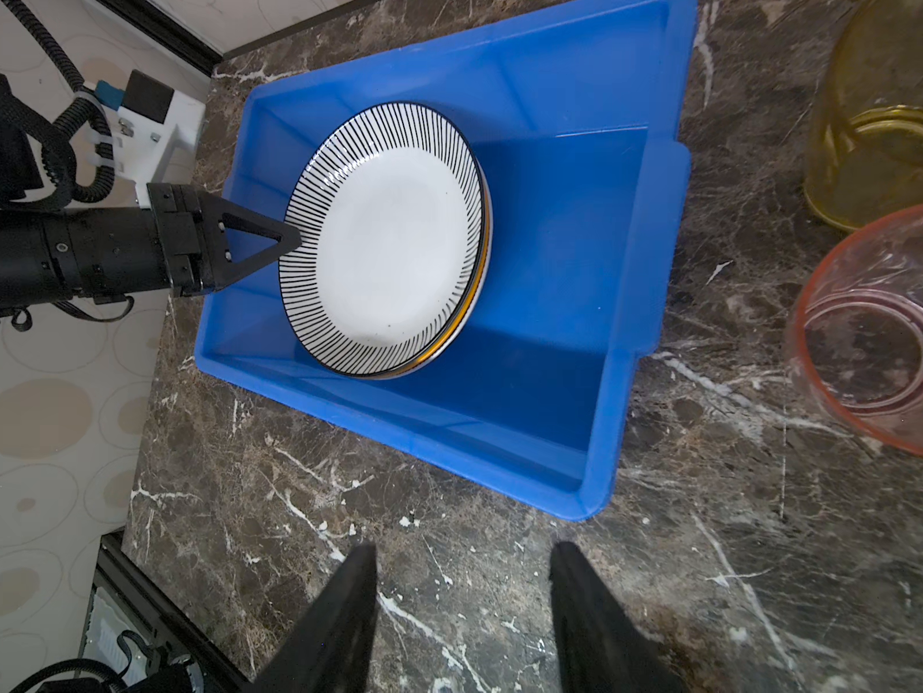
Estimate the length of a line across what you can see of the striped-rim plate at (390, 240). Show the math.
Real size ≈ 20.1 cm
Edge pixels: (366, 378), (408, 102)
Apparent size = √((408 - 366)² + (378 - 102)²) = 279 px
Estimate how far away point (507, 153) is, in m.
0.32
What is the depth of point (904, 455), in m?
0.20
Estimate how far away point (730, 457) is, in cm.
23.0
